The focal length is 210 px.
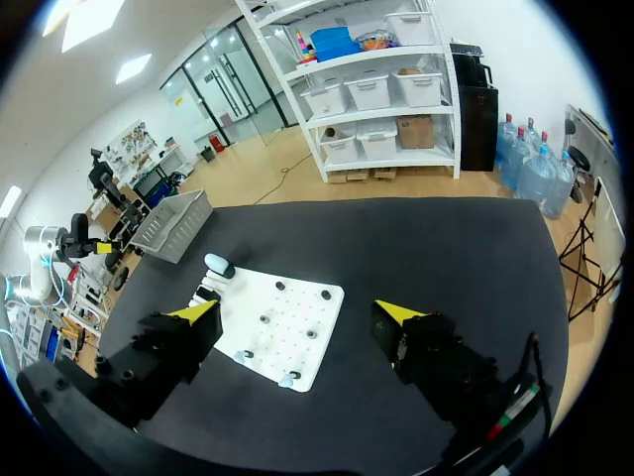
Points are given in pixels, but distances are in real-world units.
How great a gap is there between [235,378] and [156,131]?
14.260 ft

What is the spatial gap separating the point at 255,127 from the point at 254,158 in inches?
42.50

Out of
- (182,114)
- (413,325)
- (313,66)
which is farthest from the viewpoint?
(182,114)

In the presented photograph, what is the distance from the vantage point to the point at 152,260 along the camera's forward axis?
0.585 metres

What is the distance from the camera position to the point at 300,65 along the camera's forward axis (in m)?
1.106

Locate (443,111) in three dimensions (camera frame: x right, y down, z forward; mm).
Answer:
(879, -761, 949)

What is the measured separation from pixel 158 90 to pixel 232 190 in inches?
125.13

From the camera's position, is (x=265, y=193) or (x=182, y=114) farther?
(x=182, y=114)

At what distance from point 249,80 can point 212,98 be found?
0.924 m

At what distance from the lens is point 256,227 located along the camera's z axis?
1.556ft

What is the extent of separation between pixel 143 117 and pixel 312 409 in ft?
14.660

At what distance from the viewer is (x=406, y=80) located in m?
0.885

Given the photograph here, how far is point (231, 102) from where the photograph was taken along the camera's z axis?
3191 mm

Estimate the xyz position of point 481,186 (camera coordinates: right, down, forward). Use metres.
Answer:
(1.309, -0.329, 1.107)

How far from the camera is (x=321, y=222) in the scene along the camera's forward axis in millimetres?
404

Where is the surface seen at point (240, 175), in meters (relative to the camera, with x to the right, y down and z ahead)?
(-0.855, -0.750, 2.630)

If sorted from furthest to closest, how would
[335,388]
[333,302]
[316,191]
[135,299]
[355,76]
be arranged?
1. [316,191]
2. [355,76]
3. [135,299]
4. [333,302]
5. [335,388]

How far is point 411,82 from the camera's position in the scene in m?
0.882

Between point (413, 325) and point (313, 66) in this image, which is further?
point (313, 66)

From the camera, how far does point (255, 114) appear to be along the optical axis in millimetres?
3160

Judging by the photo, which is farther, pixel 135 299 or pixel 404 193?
pixel 404 193

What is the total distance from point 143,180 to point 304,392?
367.0 centimetres

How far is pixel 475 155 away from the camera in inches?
44.30
